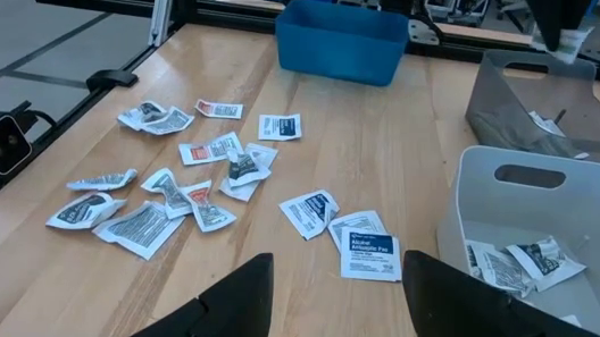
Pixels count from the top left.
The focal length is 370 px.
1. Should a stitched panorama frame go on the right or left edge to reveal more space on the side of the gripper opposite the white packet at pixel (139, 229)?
Right
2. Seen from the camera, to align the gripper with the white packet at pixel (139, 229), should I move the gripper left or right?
Left
